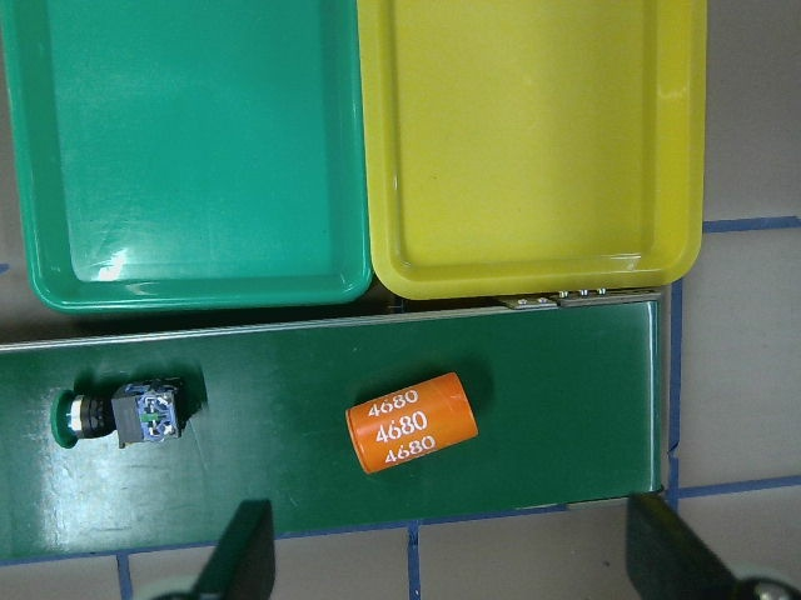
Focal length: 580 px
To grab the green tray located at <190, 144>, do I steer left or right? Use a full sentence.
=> Relative to the end effector, the green tray located at <190, 144> falls on the left.
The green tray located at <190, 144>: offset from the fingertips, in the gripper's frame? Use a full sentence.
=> Measured from the fingertips in the gripper's frame, the green tray located at <190, 144> lies 0.173 m left, 0.144 m up and 0.297 m forward.
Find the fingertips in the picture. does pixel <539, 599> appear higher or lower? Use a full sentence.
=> In the picture, pixel <539, 599> appears lower than the fingertips.
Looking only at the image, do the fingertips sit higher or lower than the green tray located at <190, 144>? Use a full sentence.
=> In the image, the fingertips appear lower than the green tray located at <190, 144>.
